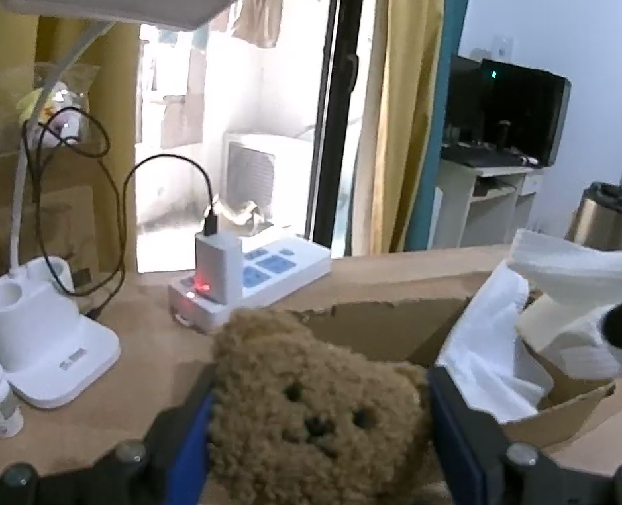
<question>Find a brown teddy bear. Give the pixel, then the depth in cm.</question>
<answer>column 318, row 421, 9.1 cm</answer>
<question>Is there a cardboard box in view? Reply YES or NO.</question>
<answer>YES</answer>
<question>Is the white desk lamp seen at column 59, row 335 further away from the camera than the spot at column 337, row 46? Reply YES or NO.</question>
<answer>NO</answer>
